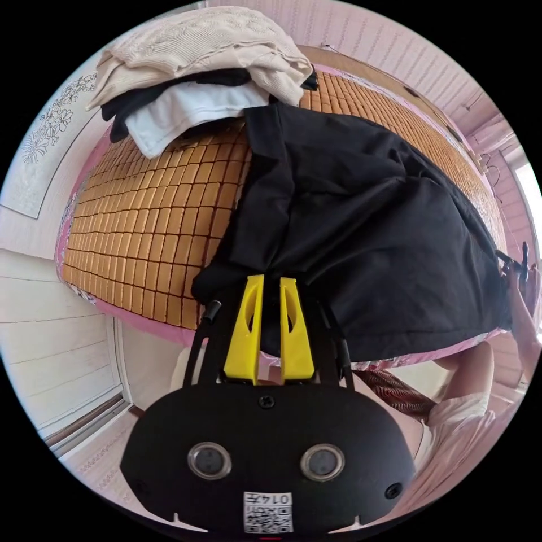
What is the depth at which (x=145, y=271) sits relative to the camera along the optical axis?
0.19 meters

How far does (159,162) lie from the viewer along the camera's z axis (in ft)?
0.66

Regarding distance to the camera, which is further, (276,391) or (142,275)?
(142,275)

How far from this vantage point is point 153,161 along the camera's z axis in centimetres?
20.0

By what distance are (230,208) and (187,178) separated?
0.10m

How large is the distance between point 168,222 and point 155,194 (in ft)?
0.23

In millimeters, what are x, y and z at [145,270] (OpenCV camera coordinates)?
(-187, -8, 190)

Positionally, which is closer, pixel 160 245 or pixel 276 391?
pixel 276 391

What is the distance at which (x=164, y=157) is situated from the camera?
7.93 inches

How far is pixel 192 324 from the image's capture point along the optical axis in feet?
0.61

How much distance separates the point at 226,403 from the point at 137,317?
24.4 cm

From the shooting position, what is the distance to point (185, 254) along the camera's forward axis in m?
0.19

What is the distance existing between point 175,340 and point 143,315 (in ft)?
0.20

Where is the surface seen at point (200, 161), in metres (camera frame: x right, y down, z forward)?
(-0.116, -0.185, 0.201)

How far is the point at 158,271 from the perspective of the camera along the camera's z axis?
0.19 metres

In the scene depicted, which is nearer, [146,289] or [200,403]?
[200,403]

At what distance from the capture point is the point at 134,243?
19.1 centimetres

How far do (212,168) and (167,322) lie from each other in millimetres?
234

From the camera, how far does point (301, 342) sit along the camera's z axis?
73mm

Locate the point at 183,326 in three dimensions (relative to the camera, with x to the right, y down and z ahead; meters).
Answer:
(-0.117, 0.066, 0.184)

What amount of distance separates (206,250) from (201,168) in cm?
13.8
